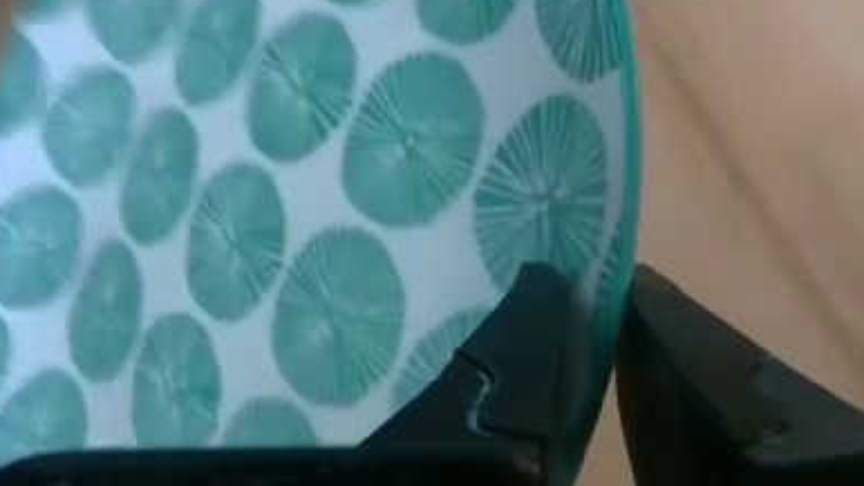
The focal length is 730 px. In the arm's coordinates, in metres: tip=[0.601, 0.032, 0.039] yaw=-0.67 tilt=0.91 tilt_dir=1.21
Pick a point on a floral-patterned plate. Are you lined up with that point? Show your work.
Floral-patterned plate: at (307, 124)
Spot straight below the gripper: (678, 363)
Gap right in the picture ≈ -0.070 m
Gap up in the picture ≈ 0.049 m
Picture right, in the arm's axes = (cos(yaw), sin(yaw)) = (cos(-0.67), sin(-0.67)) = (0.784, -0.621)
Picture up, in the arm's axes = (-sin(yaw), cos(yaw)) = (0.621, 0.784)
Move = gap right * picture right + gap up * picture up = -0.070 * (0.784, -0.621) + 0.049 * (0.621, 0.784) = (-0.024, 0.082) m
New position = tip + move = (0.601, 0.032) + (-0.024, 0.082) = (0.577, 0.114) m
Distance to move = sqrt((-0.024)^2 + 0.082^2) = 0.085 m
Lined up (within 0.02 m)? 0.085 >= 0.02, so no
